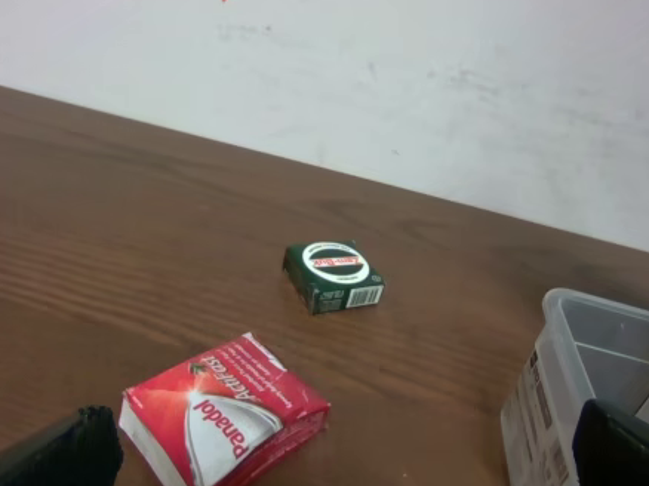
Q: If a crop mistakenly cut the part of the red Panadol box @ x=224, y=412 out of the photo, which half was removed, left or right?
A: Left.
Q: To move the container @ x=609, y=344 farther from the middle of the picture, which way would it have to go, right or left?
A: Right.
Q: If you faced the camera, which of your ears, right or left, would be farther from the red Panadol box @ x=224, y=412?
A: Left.
